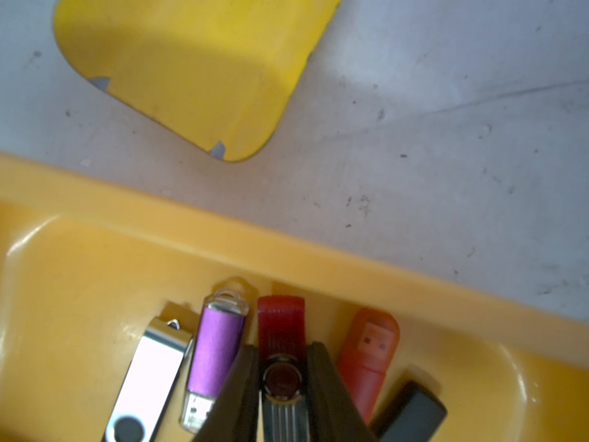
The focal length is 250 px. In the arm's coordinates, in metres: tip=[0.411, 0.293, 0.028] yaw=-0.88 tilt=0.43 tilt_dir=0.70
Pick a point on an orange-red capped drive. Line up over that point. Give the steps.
Orange-red capped drive: pixel (371, 348)
Spot straight below the gripper: (282, 358)
Gap right in the picture ≈ 0.034 m
Gap up in the picture ≈ 0.004 m
Picture right, in the arm's axes = (cos(yaw), sin(yaw)) = (cos(-0.88), sin(-0.88)) = (0.637, -0.771)
Picture up, in the arm's axes = (-sin(yaw), cos(yaw)) = (0.771, 0.637)
Move = gap right × picture right + gap up × picture up = 0.034 × (0.637, -0.771) + 0.004 × (0.771, 0.637) = (0.025, -0.024) m
New position = tip + move = (0.411, 0.293) + (0.025, -0.024) = (0.436, 0.269) m
Distance to move = √(0.025² + (-0.024)²) = 0.035 m
Already lined up (within 0.02 m)? 0.035 ≥ 0.02, so no
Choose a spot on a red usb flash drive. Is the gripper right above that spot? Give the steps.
Red usb flash drive: pixel (280, 321)
Spot straight below the gripper: (282, 358)
Gap right in the picture ≈ -0.001 m
Gap up in the picture ≈ 0.018 m
Picture right, in the arm's axes = (cos(yaw), sin(yaw)) = (cos(-0.88), sin(-0.88)) = (0.637, -0.771)
Picture up, in the arm's axes = (-sin(yaw), cos(yaw)) = (0.771, 0.637)
Move = gap right × picture right + gap up × picture up = -0.001 × (0.637, -0.771) + 0.018 × (0.771, 0.637) = (0.013, 0.012) m
New position = tip + move = (0.411, 0.293) + (0.013, 0.012) = (0.424, 0.305) m
Distance to move = √(0.013² + 0.012²) = 0.018 m
Lined up (within 0.02 m)? 0.018 < 0.02, so yes
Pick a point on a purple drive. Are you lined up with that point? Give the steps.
Purple drive: pixel (218, 348)
Spot straight below the gripper: (282, 358)
Gap right in the picture ≈ -0.024 m
Gap up in the picture ≈ 0.003 m
Picture right, in the arm's axes = (cos(yaw), sin(yaw)) = (cos(-0.88), sin(-0.88)) = (0.637, -0.771)
Picture up, in the arm's axes = (-sin(yaw), cos(yaw)) = (0.771, 0.637)
Move = gap right × picture right + gap up × picture up = -0.024 × (0.637, -0.771) + 0.003 × (0.771, 0.637) = (-0.013, 0.020) m
New position = tip + move = (0.411, 0.293) + (-0.013, 0.020) = (0.398, 0.313) m
Distance to move = √((-0.013)² + 0.020²) = 0.024 m
Lined up (within 0.02 m)? 0.024 ≥ 0.02, so no
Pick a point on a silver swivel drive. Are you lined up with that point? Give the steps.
Silver swivel drive: pixel (153, 375)
Spot straight below the gripper: (282, 358)
Gap right in the picture ≈ -0.051 m
Gap up in the picture ≈ -0.008 m
Picture right, in the arm's axes = (cos(yaw), sin(yaw)) = (cos(-0.88), sin(-0.88)) = (0.637, -0.771)
Picture up, in the arm's axes = (-sin(yaw), cos(yaw)) = (0.771, 0.637)
Move = gap right × picture right + gap up × picture up = -0.051 × (0.637, -0.771) + (-0.008) × (0.771, 0.637) = (-0.039, 0.034) m
New position = tip + move = (0.411, 0.293) + (-0.039, 0.034) = (0.372, 0.327) m
Distance to move = √((-0.039)² + 0.034²) = 0.052 m
Lined up (within 0.02 m)? 0.052 ≥ 0.02, so no
